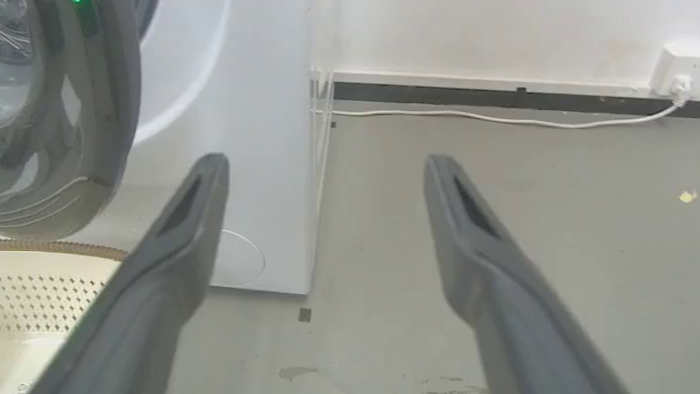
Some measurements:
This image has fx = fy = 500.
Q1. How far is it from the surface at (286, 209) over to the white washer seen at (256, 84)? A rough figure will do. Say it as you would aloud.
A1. six inches

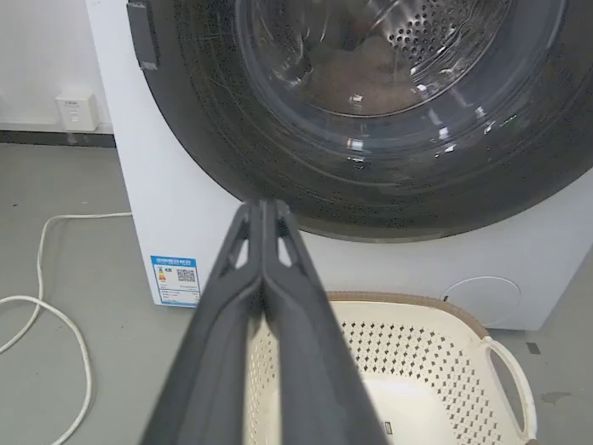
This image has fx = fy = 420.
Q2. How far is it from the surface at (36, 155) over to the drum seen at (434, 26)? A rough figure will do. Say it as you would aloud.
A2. forty-four inches

